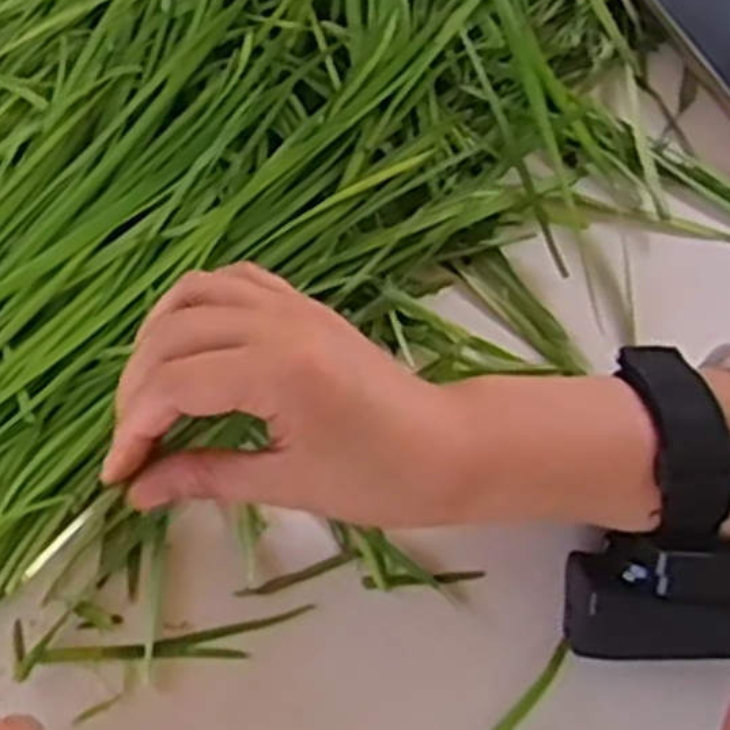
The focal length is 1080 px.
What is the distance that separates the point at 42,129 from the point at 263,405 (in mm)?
193

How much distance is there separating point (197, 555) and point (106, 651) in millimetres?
47

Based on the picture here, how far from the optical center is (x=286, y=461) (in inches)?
13.48

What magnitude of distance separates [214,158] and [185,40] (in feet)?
0.223

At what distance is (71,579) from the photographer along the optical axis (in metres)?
0.404

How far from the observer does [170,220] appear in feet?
1.407

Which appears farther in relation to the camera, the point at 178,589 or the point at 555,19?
the point at 555,19

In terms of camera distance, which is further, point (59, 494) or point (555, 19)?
point (555, 19)

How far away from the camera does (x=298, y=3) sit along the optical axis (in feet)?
1.529

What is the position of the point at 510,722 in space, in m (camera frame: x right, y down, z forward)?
(0.049, 0.122, 0.394)

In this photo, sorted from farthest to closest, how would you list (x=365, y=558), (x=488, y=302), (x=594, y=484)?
(x=488, y=302)
(x=365, y=558)
(x=594, y=484)

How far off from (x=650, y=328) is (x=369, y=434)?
0.577 ft

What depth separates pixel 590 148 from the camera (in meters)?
0.482

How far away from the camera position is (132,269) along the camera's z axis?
1.396 feet

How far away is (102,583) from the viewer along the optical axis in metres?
0.404

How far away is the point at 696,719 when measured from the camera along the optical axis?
1.300ft

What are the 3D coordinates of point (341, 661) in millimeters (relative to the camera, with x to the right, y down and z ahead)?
(-9, 105, 399)

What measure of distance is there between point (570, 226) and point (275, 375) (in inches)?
7.66

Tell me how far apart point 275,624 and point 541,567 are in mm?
100

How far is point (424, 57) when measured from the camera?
46.2 centimetres

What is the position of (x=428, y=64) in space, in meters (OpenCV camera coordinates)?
(0.028, -0.131, 0.462)

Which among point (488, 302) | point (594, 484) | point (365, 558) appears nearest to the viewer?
point (594, 484)

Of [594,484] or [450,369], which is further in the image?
[450,369]
